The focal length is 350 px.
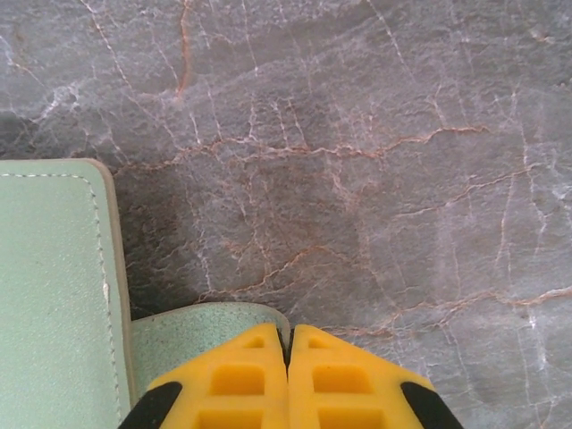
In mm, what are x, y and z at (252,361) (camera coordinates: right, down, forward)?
(-8, 30, 71)

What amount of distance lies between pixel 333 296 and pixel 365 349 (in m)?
0.02

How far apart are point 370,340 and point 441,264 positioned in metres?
0.03

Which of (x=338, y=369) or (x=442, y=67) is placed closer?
(x=338, y=369)

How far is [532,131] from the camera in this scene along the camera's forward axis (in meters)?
0.10

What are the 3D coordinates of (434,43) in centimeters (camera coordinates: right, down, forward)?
(3.8, -4.4, 9.0)

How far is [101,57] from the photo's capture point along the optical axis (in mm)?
86

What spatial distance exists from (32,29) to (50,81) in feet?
0.04

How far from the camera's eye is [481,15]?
3.50 inches

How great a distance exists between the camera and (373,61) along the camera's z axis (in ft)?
0.29

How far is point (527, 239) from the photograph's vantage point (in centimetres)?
10.3

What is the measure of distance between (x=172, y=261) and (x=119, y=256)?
2.4 centimetres

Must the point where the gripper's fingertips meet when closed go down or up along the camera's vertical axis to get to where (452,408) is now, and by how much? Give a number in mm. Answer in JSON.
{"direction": "down", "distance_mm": 30}

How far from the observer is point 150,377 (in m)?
0.10

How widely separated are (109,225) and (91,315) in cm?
2.1

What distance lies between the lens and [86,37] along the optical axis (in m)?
0.09

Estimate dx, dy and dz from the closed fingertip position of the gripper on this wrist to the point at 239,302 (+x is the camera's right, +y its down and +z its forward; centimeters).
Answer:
(-1.5, -0.9, 0.8)

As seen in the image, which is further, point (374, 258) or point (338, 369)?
point (374, 258)

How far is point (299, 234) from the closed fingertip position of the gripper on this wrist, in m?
0.03

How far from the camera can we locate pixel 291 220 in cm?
9.8

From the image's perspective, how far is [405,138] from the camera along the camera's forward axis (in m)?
0.10

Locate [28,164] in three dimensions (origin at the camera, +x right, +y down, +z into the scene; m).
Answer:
(-0.053, -0.010, 0.071)

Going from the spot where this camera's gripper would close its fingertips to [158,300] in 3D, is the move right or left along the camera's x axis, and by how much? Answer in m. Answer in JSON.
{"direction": "left", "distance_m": 0.038}

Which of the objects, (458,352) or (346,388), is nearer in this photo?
(346,388)
